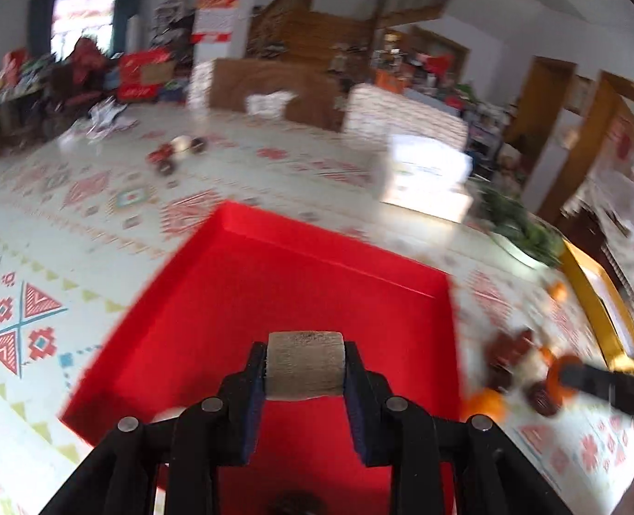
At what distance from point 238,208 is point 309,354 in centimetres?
19.6

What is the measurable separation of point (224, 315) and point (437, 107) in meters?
2.961

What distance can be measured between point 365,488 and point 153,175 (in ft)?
1.388

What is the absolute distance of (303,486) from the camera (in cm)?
12.8

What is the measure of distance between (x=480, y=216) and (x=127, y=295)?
528 millimetres

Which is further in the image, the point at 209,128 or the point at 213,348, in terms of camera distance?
the point at 209,128

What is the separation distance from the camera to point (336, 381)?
10.1cm

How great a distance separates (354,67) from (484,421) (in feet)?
11.661

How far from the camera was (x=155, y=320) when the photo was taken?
0.186 meters

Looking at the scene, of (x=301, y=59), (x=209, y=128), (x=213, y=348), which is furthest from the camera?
(x=301, y=59)

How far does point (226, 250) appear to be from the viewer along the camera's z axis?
25.9cm

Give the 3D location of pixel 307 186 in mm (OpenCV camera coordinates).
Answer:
(-13, -100, 393)

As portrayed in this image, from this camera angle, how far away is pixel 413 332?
0.238 m

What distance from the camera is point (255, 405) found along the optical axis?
81 millimetres

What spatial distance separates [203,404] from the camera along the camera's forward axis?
7.3cm

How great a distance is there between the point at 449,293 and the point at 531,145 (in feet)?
12.338

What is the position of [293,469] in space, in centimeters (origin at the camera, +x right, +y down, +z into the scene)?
(-1.3, 12.6, 13.5)

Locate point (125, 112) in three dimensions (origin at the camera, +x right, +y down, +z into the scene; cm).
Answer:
(-50.0, -39.9, 55.9)

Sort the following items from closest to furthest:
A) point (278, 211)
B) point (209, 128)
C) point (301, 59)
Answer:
point (278, 211) → point (209, 128) → point (301, 59)

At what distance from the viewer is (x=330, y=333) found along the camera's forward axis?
0.371 feet

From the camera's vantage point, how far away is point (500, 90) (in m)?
3.201

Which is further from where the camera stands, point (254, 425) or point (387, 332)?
point (387, 332)

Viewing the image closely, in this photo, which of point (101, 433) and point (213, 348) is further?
point (213, 348)
